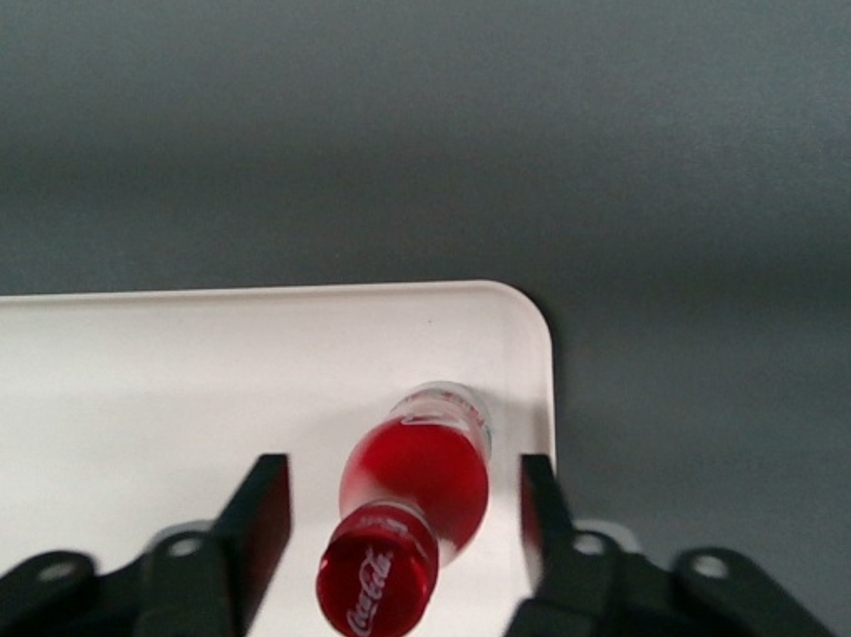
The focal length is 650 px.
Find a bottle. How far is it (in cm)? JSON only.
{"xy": [415, 475], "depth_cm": 19.4}
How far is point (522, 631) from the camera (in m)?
0.08
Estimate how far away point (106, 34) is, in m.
0.36
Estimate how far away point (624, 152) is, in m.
0.33
